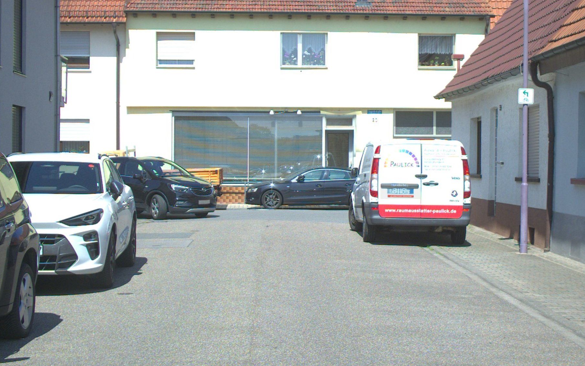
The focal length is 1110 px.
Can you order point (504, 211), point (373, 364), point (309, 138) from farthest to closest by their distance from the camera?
point (309, 138) → point (504, 211) → point (373, 364)

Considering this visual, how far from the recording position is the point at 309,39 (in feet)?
126

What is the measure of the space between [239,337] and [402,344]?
54.4 inches

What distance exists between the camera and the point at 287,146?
1516 inches

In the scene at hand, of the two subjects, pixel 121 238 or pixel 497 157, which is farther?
pixel 497 157

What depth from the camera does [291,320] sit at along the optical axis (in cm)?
1043

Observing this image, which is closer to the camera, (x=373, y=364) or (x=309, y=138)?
(x=373, y=364)

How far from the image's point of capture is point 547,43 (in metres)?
19.8

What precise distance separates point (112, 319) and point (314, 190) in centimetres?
2491

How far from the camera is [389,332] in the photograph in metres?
9.87

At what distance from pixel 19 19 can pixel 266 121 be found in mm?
21186

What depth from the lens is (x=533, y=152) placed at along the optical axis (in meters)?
21.0

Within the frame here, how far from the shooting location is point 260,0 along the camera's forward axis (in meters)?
38.7

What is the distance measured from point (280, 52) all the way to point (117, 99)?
5.82 meters

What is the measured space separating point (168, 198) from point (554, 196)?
12705 millimetres

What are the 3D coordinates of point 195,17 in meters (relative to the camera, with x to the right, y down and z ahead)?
(-3.33, -5.63, 38.10)

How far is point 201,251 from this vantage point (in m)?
18.5

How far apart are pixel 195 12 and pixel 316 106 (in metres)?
5.19

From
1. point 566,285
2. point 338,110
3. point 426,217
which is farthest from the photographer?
point 338,110

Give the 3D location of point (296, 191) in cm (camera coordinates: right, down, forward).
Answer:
(12, 27, 3544)

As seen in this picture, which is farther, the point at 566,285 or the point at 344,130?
the point at 344,130

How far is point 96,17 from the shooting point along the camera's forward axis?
124ft

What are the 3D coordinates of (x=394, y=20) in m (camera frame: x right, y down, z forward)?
(3.50, -5.53, 38.17)
